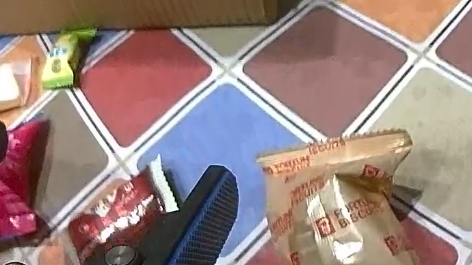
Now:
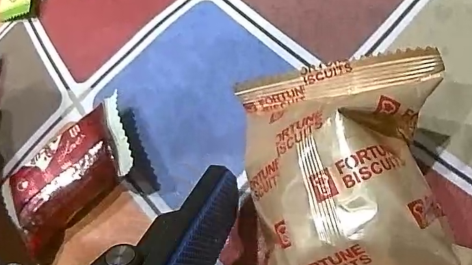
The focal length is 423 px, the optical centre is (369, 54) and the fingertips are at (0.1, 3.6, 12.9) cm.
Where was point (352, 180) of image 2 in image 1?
[345, 222]
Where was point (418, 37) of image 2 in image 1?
[398, 115]
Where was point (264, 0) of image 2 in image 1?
[274, 83]
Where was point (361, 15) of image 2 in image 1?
[353, 96]
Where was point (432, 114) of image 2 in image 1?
[409, 174]
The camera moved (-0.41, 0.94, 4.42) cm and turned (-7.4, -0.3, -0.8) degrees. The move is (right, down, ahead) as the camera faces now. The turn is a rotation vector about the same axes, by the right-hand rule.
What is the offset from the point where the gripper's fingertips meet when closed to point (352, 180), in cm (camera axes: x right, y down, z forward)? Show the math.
In image 1: (345, 222)
Lens distortion: too large to triangulate
Depth ~ 9.3 cm
Right of the camera = (x - centre x) * depth / focal length = (352 - 369) * 9.3 / 423 = -0.4 cm
Down from the camera = (y - centre y) * depth / focal length = (180 - 54) * 9.3 / 423 = 2.8 cm
Offset = (right, down, depth) - fingertips = (-0.4, 2.8, 9.3) - (0.1, 3.6, 12.9) = (-0.5, -0.8, -3.6) cm
Between the fingers? maybe
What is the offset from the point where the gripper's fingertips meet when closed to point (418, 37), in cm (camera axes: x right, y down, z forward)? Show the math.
In image 1: (398, 115)
Lens distortion: small
With the camera's turn undone = (398, 115) rotated by (7.4, 0.3, 0.8) degrees = (399, 60)
Parallax in y = 60 - 37 = 23 px
Pixels from centre = 60 - 54 = 6 px
Depth = (focal length * move down - pixels from centre * move ahead) / parallax = (423 * 0.94 - 6 * 4.42) / 23 = (397.62 - 26.52) / 23 = 371.1 / 23 = 16.1 cm
Right of the camera = (x - centre x) * depth / focal length = (418 - 369) * 16.1 / 423 = 1.9 cm
Down from the camera = (y - centre y) * depth / focal length = (37 - 54) * 16.1 / 423 = -0.6 cm
Offset = (right, down, depth) - fingertips = (1.9, -0.6, 16.1) - (0.1, 3.6, 12.9) = (1.8, -4.2, 3.2) cm
Between the fingers? no
